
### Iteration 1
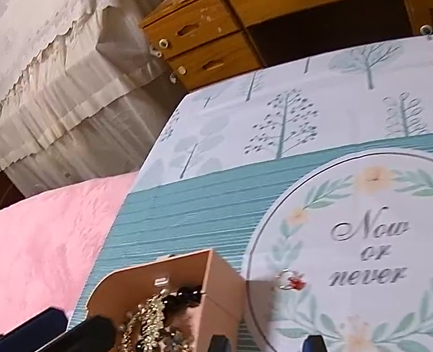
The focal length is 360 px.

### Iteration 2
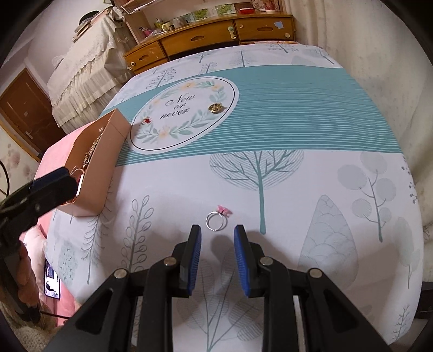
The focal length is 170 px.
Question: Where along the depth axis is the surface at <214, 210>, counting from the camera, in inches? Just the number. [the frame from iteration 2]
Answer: 5.9

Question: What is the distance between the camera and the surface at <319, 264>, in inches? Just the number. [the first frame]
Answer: 9.7

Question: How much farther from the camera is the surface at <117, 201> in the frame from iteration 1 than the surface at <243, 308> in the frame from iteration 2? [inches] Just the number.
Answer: 25.8

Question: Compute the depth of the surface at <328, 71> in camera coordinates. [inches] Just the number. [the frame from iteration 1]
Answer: 16.8

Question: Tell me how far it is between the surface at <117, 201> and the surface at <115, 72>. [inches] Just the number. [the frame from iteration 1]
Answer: 27.2

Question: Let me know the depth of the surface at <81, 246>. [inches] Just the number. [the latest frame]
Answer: 6.9

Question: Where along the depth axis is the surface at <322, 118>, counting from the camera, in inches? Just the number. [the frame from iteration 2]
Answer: 6.5

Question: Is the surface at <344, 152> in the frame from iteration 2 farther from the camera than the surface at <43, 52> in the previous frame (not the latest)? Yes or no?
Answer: no

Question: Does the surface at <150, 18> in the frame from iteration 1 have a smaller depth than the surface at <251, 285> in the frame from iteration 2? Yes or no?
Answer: no

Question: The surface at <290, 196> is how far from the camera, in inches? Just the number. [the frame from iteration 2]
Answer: 5.4

